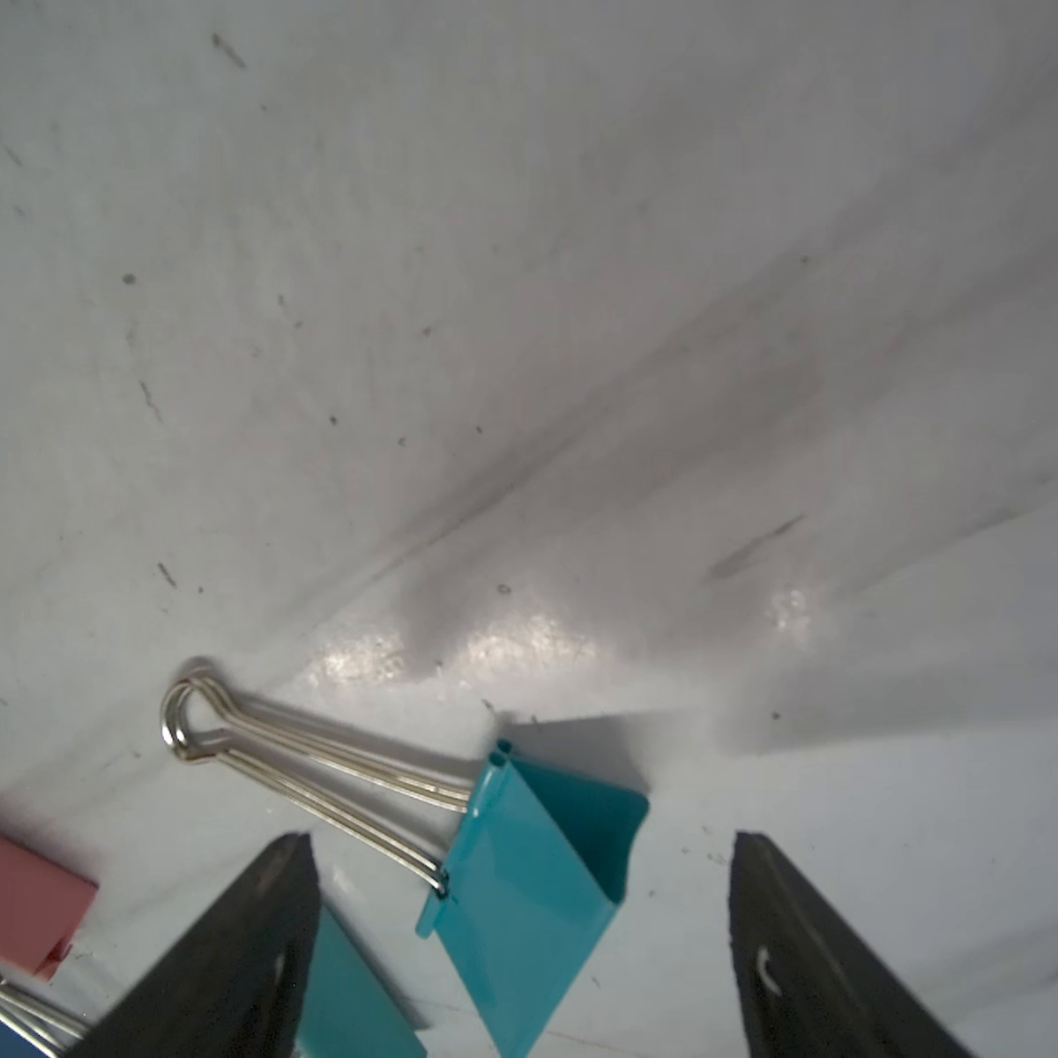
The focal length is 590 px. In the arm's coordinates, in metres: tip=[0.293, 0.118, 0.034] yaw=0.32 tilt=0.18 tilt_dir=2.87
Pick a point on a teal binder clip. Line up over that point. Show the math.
Teal binder clip: at (537, 888)
Where the gripper would land: (535, 818)
Gap right in the image ≈ 0.001 m
Gap up in the image ≈ -0.012 m
Image right, in the arm's axes = (cos(yaw), sin(yaw)) = (cos(0.32), sin(0.32)) = (0.949, 0.315)
Image up, in the arm's axes = (-sin(yaw), cos(yaw)) = (-0.315, 0.949)
Move = gap right × image right + gap up × image up = 0.001 × (0.949, 0.315) + (-0.012) × (-0.315, 0.949) = (0.005, -0.011) m
Goal = tip + move = (0.293, 0.118) + (0.005, -0.011) = (0.298, 0.107) m
Distance to move = √(0.005² + (-0.011)²) = 0.012 m
Lined up already (within 0.02 m)? 0.012 < 0.02, so yes
